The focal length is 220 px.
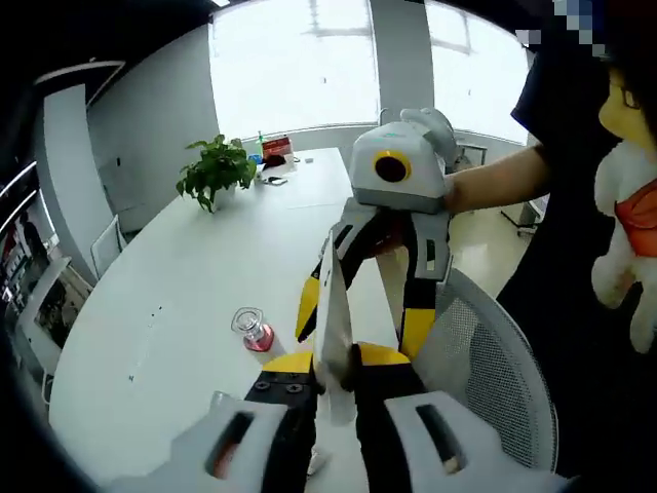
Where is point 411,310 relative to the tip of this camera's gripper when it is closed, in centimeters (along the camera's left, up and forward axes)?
(-5.4, 0.8, 0.7)

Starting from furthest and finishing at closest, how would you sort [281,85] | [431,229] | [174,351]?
[281,85], [174,351], [431,229]

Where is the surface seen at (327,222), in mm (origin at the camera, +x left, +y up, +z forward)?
(18, 79, 731)

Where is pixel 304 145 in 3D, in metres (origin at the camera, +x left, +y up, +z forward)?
(0.318, 1.101, 2.190)

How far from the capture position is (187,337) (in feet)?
1.25

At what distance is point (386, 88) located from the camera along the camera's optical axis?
71.40 inches

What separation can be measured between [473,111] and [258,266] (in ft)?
9.75

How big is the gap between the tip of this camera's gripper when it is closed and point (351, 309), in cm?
32.3

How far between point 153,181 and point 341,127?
8.501ft

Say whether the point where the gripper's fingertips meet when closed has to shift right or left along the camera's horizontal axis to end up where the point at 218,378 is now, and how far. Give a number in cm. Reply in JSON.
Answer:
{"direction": "left", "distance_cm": 21.6}

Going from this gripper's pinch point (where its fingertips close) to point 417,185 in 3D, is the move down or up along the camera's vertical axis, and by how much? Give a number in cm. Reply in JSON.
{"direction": "up", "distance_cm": 9.5}

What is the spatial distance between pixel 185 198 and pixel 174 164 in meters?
1.56

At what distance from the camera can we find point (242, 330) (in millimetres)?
224

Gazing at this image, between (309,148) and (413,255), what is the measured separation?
2.35m

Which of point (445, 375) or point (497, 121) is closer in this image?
point (445, 375)

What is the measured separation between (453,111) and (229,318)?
2880 millimetres

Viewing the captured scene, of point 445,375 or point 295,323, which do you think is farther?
point 295,323

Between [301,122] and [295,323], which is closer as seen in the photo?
[295,323]

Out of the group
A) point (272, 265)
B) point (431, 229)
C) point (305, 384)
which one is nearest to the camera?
point (305, 384)

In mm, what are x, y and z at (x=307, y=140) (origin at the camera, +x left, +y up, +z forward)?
(282, 1151, 2161)

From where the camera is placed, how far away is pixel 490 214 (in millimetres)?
2183

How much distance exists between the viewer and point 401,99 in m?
1.87

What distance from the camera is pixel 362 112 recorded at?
204.3 centimetres

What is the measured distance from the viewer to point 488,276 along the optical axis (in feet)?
4.69

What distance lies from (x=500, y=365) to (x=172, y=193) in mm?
3285

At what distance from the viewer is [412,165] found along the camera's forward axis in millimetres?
137

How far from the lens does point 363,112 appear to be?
80.46 inches
